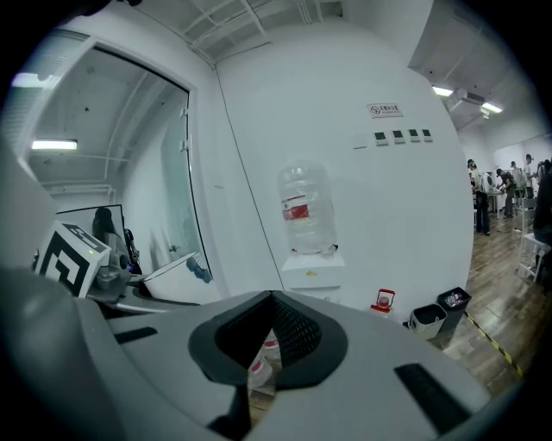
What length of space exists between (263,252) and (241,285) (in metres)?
0.330

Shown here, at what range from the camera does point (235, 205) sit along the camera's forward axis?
0.933 m

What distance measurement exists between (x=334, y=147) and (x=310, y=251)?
2.054 feet

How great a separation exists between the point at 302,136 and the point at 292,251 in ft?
2.332

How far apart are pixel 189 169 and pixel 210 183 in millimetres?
166

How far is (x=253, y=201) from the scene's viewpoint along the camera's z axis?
0.885 m

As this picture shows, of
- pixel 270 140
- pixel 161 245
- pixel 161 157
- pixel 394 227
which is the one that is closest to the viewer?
pixel 394 227

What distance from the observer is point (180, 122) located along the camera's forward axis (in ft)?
2.405

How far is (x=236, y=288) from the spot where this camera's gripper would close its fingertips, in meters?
0.944

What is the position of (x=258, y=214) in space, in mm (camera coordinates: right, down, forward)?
(-116, -57, 884)

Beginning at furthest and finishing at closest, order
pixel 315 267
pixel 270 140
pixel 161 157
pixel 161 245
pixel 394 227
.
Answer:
pixel 161 245
pixel 161 157
pixel 270 140
pixel 394 227
pixel 315 267

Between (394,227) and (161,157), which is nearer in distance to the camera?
(394,227)

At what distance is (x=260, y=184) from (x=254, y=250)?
1.529 ft

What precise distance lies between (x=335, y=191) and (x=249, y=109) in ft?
2.884

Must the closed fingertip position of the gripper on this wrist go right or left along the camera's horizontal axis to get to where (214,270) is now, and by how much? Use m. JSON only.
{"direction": "left", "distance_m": 0.381}

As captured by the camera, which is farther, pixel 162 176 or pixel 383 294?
pixel 162 176

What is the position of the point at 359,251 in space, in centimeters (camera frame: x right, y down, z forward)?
(51.6, 18.2, 71.1)

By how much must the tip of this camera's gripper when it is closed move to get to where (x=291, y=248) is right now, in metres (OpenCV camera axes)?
(0.096, 0.095, 0.615)

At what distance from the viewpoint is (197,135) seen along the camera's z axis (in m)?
0.739

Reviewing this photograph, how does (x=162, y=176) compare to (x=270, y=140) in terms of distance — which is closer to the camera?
(x=270, y=140)

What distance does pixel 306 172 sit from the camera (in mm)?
548

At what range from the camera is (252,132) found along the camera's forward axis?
32.37 inches

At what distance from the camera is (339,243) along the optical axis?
746mm

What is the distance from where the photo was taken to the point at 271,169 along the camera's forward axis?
0.818 meters

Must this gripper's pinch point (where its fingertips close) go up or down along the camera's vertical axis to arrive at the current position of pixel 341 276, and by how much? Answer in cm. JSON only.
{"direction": "down", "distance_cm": 18.5}

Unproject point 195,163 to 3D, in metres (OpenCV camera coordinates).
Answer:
(-0.525, -0.390, 0.735)

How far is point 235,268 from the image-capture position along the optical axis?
0.920 m
